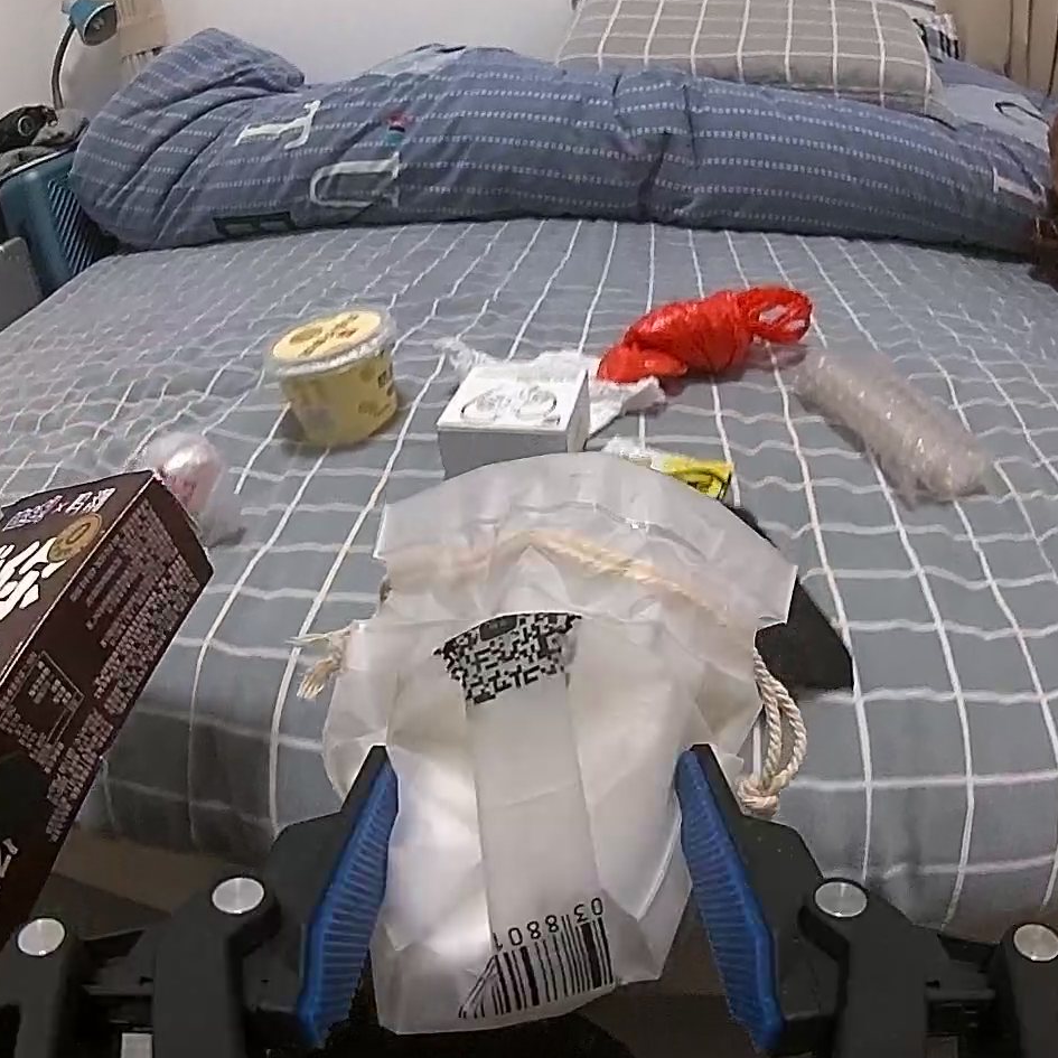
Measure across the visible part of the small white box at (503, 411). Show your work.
Physical span: about 8.6 cm
Edge pixels: (436, 426), (589, 394)
Apparent span = sqrt((589 - 436)^2 + (426 - 394)^2) = 156 px
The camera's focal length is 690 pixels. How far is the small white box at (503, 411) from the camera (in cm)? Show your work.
Distance from the camera = focal length * physical span / apparent span = 690 * 8.6 / 156 = 38.0 cm
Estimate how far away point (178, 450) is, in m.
0.329
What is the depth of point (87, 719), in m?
0.154
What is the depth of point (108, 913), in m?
0.705
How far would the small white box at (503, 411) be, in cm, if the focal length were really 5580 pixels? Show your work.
Distance from the camera = focal length * physical span / apparent span = 5580 * 8.6 / 156 = 307.6 cm
